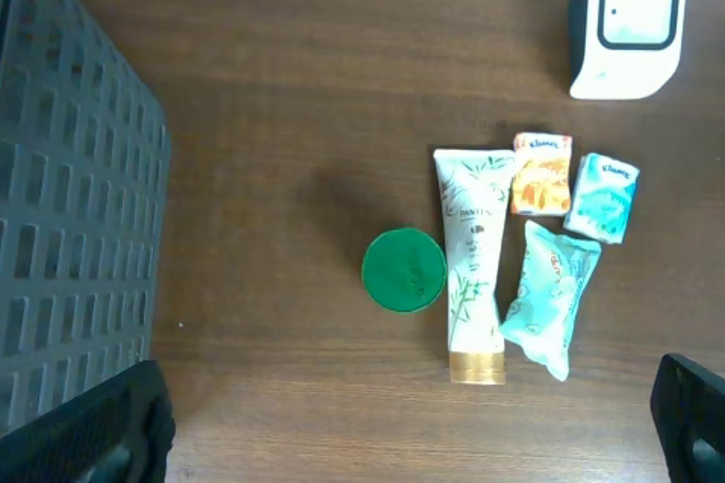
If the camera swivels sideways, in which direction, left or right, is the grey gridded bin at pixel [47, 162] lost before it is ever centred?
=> right
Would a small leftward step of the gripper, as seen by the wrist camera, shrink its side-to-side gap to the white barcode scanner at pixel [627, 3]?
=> no
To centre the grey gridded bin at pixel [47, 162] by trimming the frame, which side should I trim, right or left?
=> right
